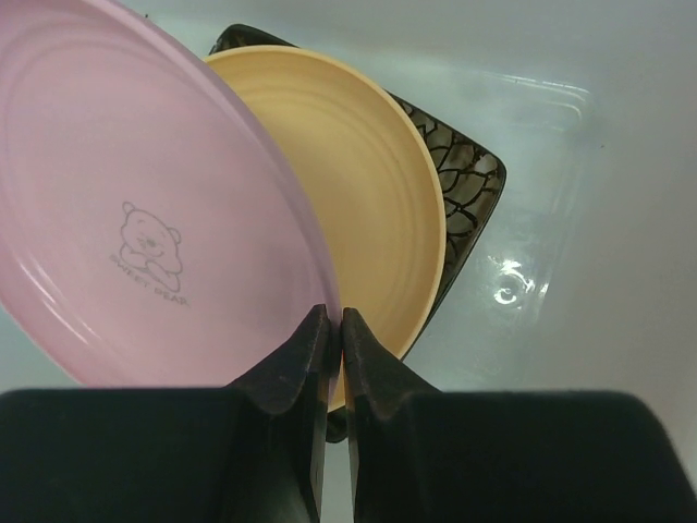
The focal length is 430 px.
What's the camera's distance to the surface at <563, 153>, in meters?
0.233 m.
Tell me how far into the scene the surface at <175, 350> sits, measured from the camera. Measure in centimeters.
18.0 cm.
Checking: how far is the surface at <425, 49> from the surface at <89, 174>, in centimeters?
19.5 cm.
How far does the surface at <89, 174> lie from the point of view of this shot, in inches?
6.0 in.
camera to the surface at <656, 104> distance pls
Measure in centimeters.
22.1 cm.
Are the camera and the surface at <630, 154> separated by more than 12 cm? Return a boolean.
True
